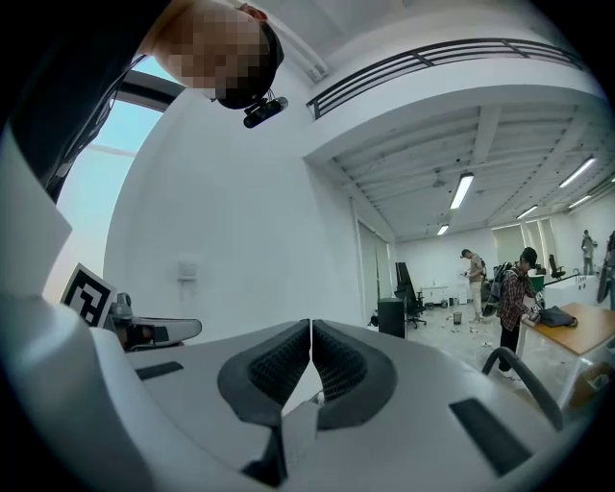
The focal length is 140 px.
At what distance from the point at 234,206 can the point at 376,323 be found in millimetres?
3054

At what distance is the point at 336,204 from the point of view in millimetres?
1738

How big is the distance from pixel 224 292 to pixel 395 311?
213.8cm

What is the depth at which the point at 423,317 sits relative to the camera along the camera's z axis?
3375mm

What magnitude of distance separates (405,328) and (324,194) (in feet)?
7.172

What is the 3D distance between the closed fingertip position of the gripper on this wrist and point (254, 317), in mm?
776

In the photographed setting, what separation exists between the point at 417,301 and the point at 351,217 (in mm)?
3756

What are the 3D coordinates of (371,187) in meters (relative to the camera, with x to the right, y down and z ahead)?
(1.015, -1.040, 2.225)

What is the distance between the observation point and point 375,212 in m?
2.984

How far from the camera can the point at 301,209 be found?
1187 mm

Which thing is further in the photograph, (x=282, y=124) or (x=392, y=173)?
(x=392, y=173)

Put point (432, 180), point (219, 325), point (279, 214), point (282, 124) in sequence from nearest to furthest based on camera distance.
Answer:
point (219, 325) < point (279, 214) < point (282, 124) < point (432, 180)

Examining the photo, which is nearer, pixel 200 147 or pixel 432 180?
pixel 200 147

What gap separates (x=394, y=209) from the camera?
294.9 cm

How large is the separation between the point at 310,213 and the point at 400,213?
9.387 feet

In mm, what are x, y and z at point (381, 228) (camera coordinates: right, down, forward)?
(1934, -584, 3696)

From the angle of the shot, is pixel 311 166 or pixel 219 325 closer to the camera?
pixel 219 325

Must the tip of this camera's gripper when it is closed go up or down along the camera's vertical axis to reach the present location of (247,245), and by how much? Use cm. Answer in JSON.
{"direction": "up", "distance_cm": 7.6}

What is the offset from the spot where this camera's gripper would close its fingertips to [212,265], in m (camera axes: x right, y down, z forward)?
(-0.469, 0.025, 0.515)

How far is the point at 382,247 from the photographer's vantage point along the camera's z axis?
13.959 feet

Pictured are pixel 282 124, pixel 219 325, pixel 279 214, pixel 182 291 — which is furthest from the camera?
pixel 282 124

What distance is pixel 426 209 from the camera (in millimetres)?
2826

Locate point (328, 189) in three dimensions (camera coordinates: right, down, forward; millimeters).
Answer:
(202, -704, 1623)

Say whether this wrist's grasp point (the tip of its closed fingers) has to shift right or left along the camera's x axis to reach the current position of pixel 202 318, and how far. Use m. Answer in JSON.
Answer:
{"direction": "left", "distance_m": 0.493}

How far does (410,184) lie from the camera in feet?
6.609

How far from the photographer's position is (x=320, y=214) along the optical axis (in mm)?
1406

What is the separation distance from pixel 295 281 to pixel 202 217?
2.325ft
